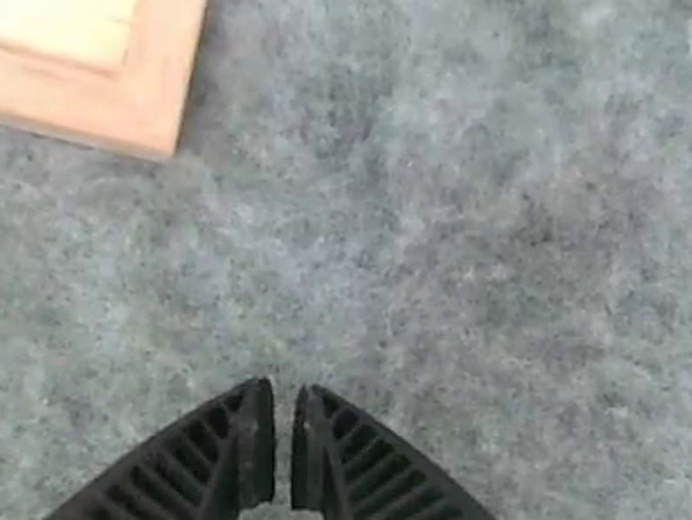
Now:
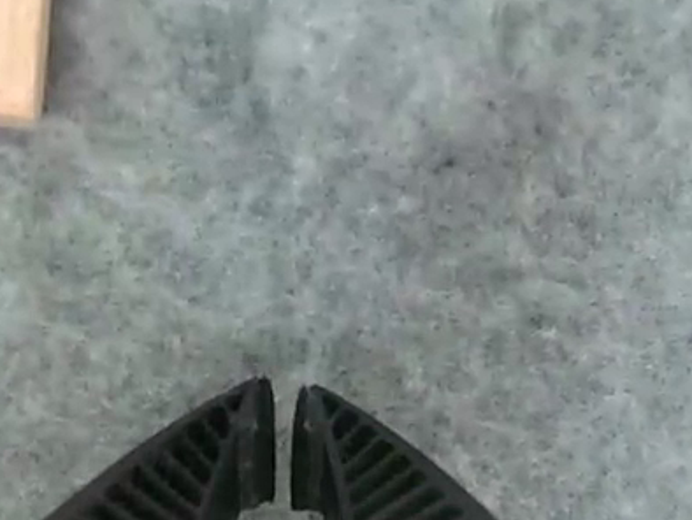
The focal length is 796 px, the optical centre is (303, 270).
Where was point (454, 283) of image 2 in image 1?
[536, 354]
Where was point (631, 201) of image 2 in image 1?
out of view
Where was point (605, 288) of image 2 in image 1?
[677, 375]
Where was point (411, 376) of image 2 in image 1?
[486, 440]
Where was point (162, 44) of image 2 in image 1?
[290, 94]
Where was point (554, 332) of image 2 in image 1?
[625, 412]
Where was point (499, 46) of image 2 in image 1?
[608, 133]
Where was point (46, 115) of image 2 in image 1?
[179, 150]
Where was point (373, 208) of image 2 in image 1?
[468, 272]
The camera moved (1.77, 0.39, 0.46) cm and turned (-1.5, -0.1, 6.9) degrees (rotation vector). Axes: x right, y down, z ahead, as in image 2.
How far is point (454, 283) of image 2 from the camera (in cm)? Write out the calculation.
Same point in image 1: (536, 354)
Lens distortion: small
With the camera's turn undone = (536, 354) rotated by (1.5, 0.1, -6.9) degrees = (544, 304)
Shift in x = 544 − 454 = 90 px
Pixels from centre = 544 − 303 = 241 px
Depth = (focal length × move right − pixels from centre × move ahead) / shift = (796 × 1.77 − 241 × 0.46) / 90 = (1408.92 − 110.86) / 90 = 1298.06 / 90 = 14.4 cm
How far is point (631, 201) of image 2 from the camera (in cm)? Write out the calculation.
Same point in image 1: out of view, so can't triangulate
Estimated depth ≈ 15.4 cm
